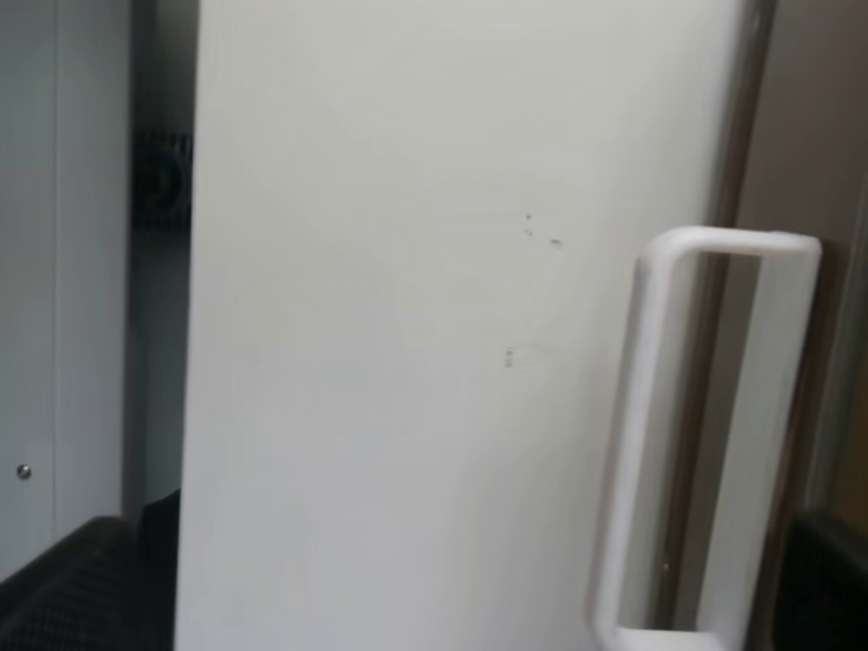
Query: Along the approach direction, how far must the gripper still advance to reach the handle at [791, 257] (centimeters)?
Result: 6.8 centimeters
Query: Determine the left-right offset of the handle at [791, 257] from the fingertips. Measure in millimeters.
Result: Right by 75 millimeters
